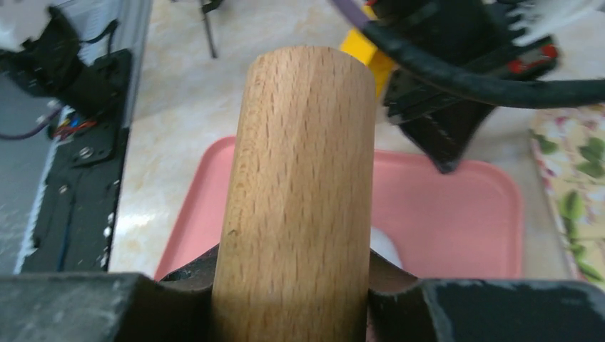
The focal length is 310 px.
What's the distance from my viewpoint to pixel 354,267?
A) 3.4 inches
B) 2.4 inches
C) 1.1 inches
D) 1.6 inches
Answer:
B
Which one is less deep in the scene, pixel 531,127 or pixel 78,66?
A) pixel 531,127
B) pixel 78,66
Answer:
A
Tell me the distance from the camera to pixel 223,45.
A) 7.9 inches
B) 25.1 inches
C) 11.7 inches
D) 17.1 inches
Answer:
D
quick check: pixel 576,221 or pixel 110,36 closer to cam?
A) pixel 576,221
B) pixel 110,36
Answer:
A
Please verify whether the lens is less than 30 inches from pixel 227,148.
A) No
B) Yes
Answer:
B
what's the real distance pixel 110,36 to pixel 227,148
A) 13.7 inches
B) 6.6 inches
Answer:
A
